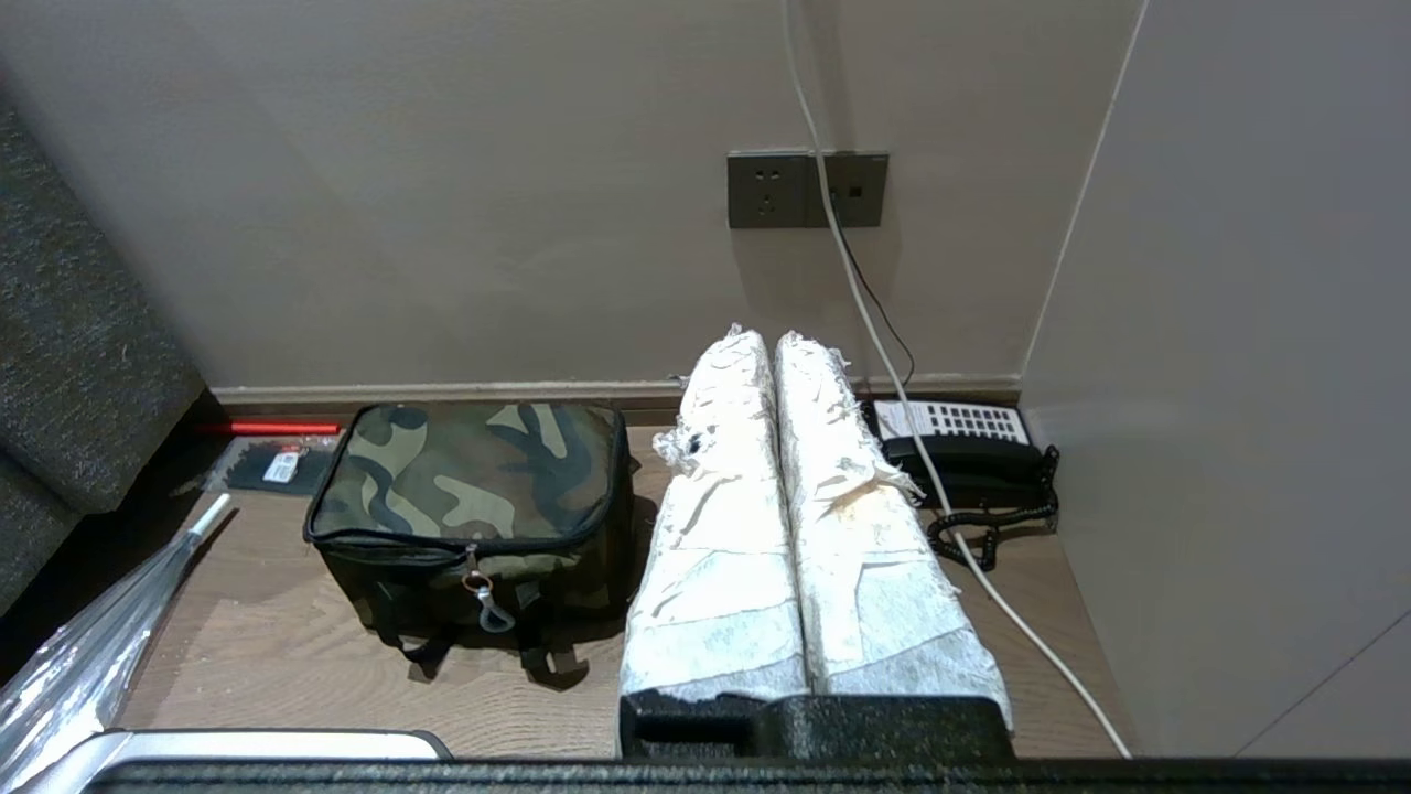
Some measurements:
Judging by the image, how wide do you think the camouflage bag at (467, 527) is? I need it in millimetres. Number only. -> 331
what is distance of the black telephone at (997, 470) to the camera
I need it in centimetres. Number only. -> 88.5
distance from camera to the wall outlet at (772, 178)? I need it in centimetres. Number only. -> 78.8
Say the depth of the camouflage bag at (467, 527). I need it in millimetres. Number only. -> 721
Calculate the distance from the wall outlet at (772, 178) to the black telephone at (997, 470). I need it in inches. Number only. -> 17.8
